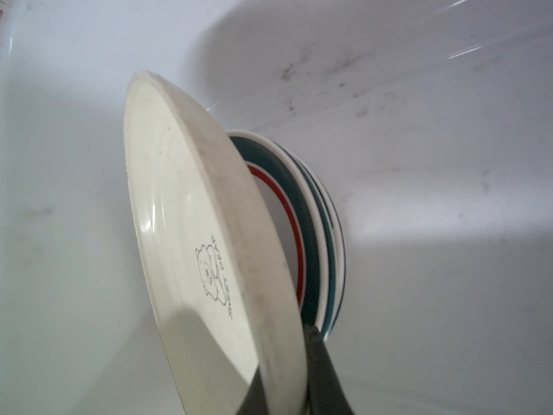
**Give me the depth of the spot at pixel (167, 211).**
~0.174 meters

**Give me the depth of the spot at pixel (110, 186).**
~0.209 meters

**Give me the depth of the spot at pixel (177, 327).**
~0.188 meters

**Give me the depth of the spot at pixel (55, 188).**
~0.183 meters

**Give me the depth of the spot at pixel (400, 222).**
~0.152 meters

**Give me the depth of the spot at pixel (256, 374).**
~0.066 meters

